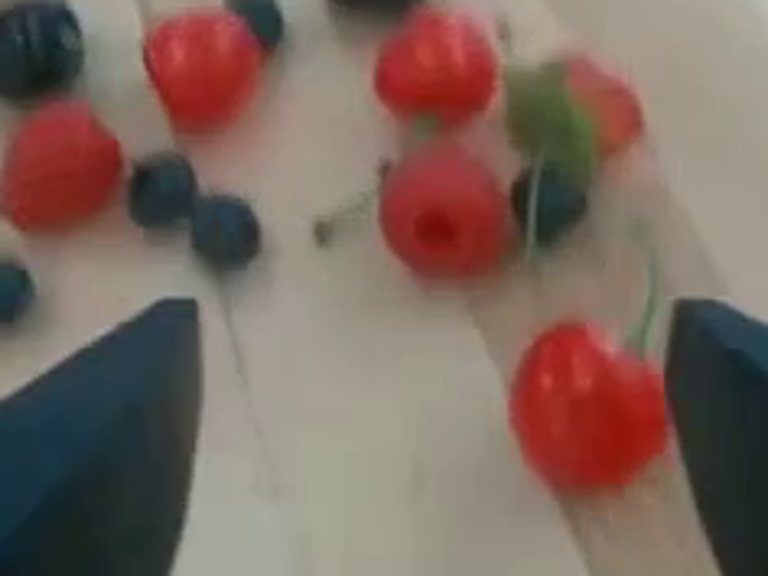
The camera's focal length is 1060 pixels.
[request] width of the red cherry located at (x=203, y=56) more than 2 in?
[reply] nope
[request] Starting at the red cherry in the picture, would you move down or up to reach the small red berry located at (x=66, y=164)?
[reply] down
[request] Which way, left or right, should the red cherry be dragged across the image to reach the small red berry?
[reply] left
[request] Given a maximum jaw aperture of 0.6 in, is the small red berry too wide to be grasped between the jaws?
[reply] yep
